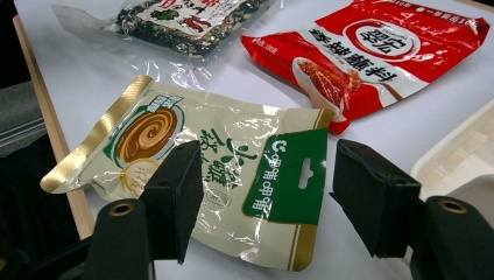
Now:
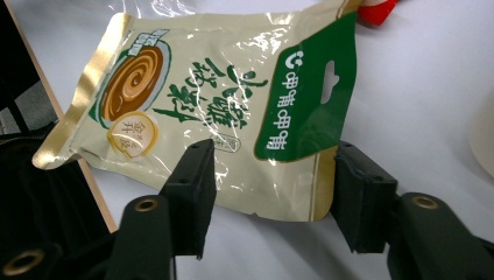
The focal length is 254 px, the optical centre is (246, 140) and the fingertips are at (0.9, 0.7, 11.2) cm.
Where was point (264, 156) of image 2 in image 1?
[250, 213]
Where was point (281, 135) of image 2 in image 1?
[264, 200]
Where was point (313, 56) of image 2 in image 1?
[294, 148]
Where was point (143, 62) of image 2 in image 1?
[160, 119]
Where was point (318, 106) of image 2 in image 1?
[297, 189]
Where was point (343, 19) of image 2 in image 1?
[318, 130]
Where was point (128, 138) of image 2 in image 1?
[138, 179]
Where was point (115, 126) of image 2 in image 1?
[129, 167]
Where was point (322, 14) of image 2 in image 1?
[303, 119]
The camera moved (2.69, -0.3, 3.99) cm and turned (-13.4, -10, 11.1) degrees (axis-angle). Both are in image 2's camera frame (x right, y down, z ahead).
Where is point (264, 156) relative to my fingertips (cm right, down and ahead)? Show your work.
Same point in image 1: (250, 213)
Lens distortion: small
With the camera's turn undone = (250, 213) rotated by (13.4, 10, -11.1) degrees = (302, 146)
Disparity in x = 302 - 264 = 38 px
Pixels from centre = 302 - 246 = 56 px
Depth = (focal length * move right - pixels from centre * move ahead) / disparity = (254 * 2.69 - 56 * 3.99) / 38 = (683.26 - 223.44) / 38 = 459.82 / 38 = 12.1 cm
Right of the camera = (x - centre x) * depth / focal length = (264 - 246) * 12.1 / 254 = 0.9 cm
Down from the camera = (y - centre y) * depth / focal length = (156 - 140) * 12.1 / 254 = 0.8 cm
From the fingertips = (right, down, depth) - fingertips = (0.9, 0.8, 12.1) - (0.9, 0.7, 11.2) = (0.0, 0.1, 0.9) cm
Would the fingertips close on that exact spot? maybe
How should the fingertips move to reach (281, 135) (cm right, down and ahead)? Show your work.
Same point in image 1: (264, 200)
Lens distortion: small
With the camera's turn undone = (264, 200) rotated by (13.4, 10, -11.1) degrees = (314, 132)
Disparity in x = 314 - 281 = 33 px
Pixels from centre = 314 - 246 = 68 px
Depth = (focal length * move right - pixels from centre * move ahead) / disparity = (254 * 2.69 - 68 * 3.99) / 33 = (683.26 - 271.32) / 33 = 411.94 / 33 = 12.5 cm
Right of the camera = (x - centre x) * depth / focal length = (281 - 246) * 12.5 / 254 = 1.7 cm
Down from the camera = (y - centre y) * depth / focal length = (135 - 140) * 12.5 / 254 = -0.2 cm
From the fingertips = (right, down, depth) - fingertips = (1.7, -0.2, 12.5) - (0.9, 0.7, 11.2) = (0.8, -0.9, 1.3) cm
Would the fingertips close on that exact spot? maybe
